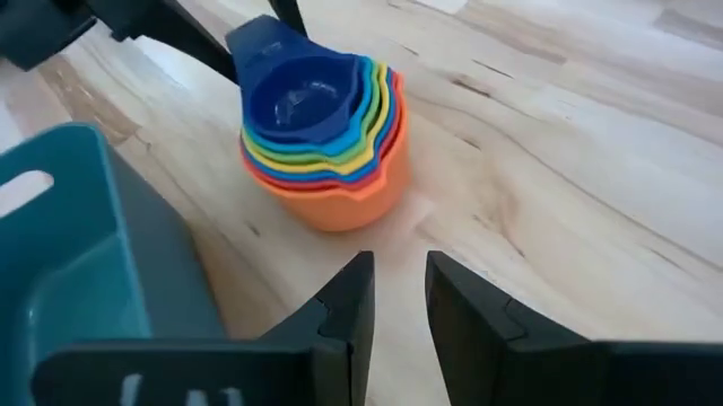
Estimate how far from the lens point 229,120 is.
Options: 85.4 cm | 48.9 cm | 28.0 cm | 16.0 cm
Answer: 28.0 cm
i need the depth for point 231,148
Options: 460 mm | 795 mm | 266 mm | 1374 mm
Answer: 266 mm
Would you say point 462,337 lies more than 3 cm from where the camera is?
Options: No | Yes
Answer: Yes
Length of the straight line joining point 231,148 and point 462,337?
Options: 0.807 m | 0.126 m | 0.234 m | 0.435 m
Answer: 0.234 m
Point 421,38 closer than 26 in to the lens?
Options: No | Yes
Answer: Yes
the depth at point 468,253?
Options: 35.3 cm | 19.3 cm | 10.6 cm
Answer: 19.3 cm
